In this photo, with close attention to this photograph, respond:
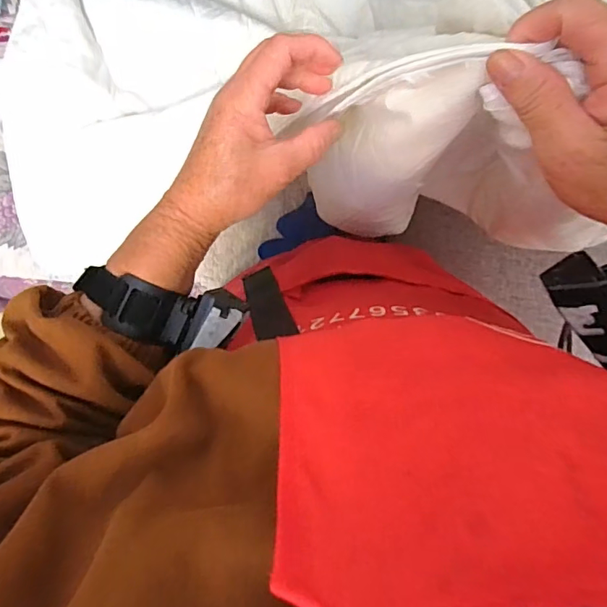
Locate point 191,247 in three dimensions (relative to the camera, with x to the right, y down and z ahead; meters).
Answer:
(-0.073, -0.037, 0.313)

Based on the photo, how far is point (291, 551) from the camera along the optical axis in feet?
0.56

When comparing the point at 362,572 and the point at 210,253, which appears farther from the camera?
the point at 210,253

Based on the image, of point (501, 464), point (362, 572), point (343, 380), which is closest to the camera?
point (362, 572)

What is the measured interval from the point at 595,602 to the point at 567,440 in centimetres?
6.0

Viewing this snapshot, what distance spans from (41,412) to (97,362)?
4.3cm

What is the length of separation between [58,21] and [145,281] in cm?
59.3

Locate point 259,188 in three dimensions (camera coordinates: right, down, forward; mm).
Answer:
(-29, -74, 307)

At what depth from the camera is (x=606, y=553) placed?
0.17 metres

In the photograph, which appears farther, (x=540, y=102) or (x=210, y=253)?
(x=210, y=253)

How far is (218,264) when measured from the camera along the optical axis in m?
0.88

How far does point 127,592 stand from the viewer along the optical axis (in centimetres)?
16.3

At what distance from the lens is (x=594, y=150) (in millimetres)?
243

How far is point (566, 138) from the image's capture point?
24.7 cm

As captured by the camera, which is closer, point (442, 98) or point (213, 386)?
point (213, 386)

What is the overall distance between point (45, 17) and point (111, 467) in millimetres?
716

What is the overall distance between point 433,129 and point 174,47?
22.55 inches

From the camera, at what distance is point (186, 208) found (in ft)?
1.00

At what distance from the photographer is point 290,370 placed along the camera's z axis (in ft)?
0.79

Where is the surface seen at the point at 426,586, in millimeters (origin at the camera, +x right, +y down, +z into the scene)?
(34, 79, 165)

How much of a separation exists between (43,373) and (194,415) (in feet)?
0.35

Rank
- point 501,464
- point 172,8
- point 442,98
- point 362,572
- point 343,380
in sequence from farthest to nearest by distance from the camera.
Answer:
point 172,8, point 442,98, point 343,380, point 501,464, point 362,572

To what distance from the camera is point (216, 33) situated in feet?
2.34
